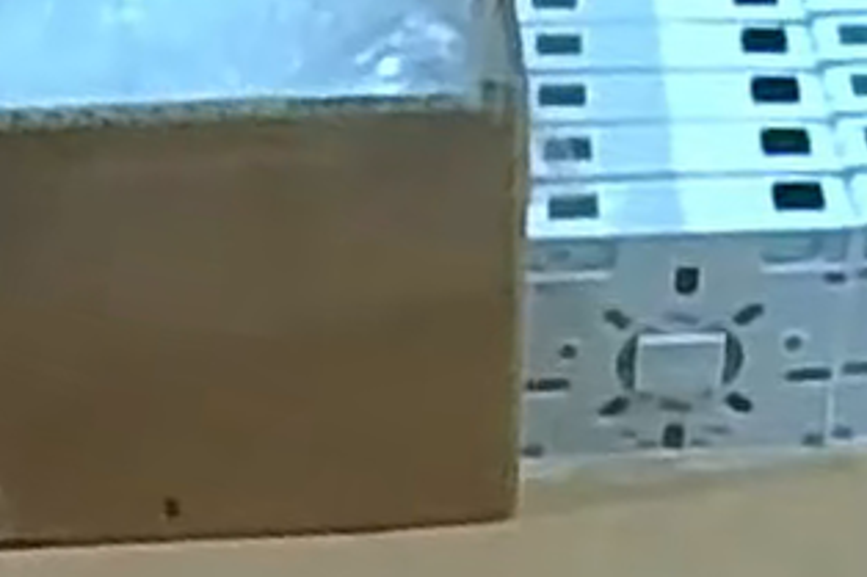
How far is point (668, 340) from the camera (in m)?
0.538
